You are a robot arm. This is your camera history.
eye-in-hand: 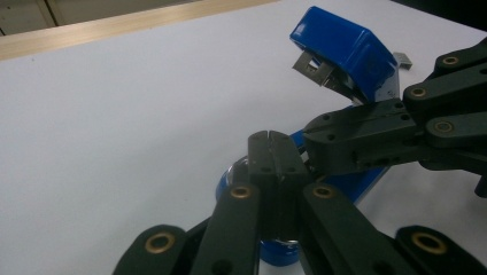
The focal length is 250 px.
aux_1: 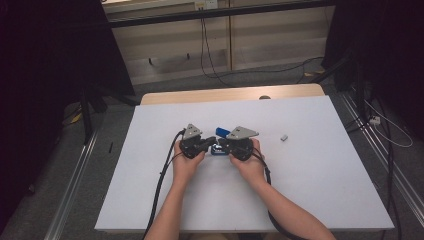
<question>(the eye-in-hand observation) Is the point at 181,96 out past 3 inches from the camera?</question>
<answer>yes</answer>
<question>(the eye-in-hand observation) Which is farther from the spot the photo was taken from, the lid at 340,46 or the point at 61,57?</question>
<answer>the point at 61,57</answer>
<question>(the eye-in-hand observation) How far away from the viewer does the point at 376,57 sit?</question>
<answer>Somewhere near 3.8 inches.</answer>
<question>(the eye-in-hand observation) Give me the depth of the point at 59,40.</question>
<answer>Around 10.9 inches.</answer>
